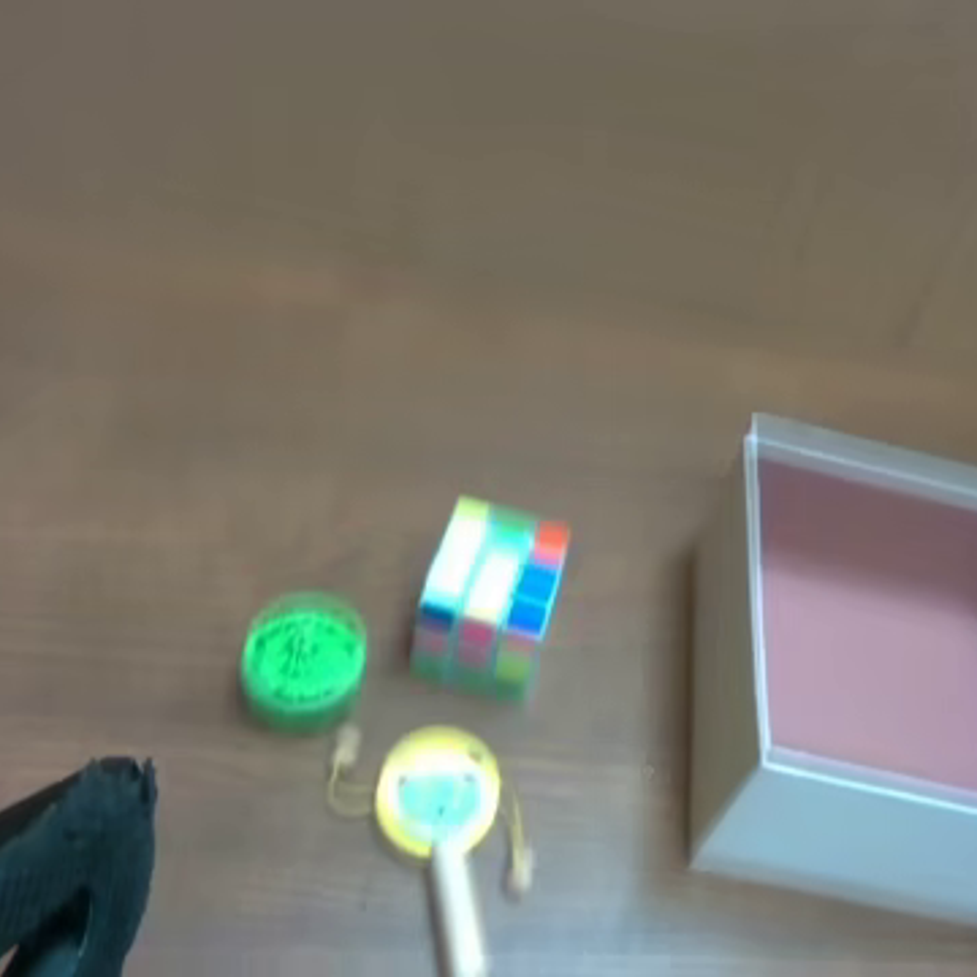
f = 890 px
In the image, the sideways direction toward the yellow disc for the gripper is left.
Toward the yellow disc, the cube at (x=489, y=595) must move in the image in this vertical direction: down.
The gripper lines up with the cube at (x=489, y=595) by moving to the left.
